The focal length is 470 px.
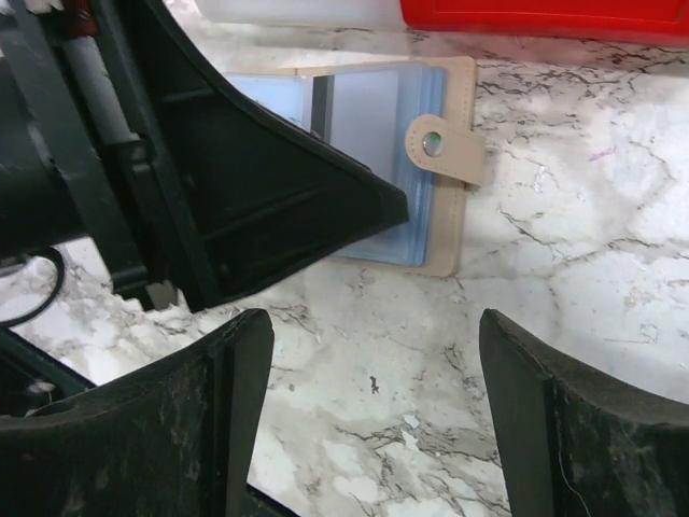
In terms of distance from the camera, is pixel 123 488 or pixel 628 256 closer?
pixel 123 488

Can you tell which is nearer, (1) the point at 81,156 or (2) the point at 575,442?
(2) the point at 575,442

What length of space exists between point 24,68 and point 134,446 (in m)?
0.10

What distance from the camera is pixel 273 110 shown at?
273 millimetres

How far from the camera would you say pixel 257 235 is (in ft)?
0.53

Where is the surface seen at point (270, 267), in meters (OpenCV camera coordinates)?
(-0.025, 0.003, 0.163)

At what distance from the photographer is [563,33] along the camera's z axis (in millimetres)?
176

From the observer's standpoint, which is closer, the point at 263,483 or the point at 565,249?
the point at 565,249

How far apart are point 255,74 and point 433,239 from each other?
14.7cm

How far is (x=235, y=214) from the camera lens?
15.4 cm

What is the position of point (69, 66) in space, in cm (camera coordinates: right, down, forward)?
(-7.1, -5.0, 12.8)

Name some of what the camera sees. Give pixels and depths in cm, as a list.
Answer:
- card holder (421,162): 20.2 cm

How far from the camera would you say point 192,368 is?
0.319ft

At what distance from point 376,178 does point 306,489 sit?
0.19 meters

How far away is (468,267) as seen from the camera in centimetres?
21.8

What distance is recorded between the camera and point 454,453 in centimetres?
22.3

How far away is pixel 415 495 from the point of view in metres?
0.23

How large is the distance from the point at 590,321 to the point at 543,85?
0.11m
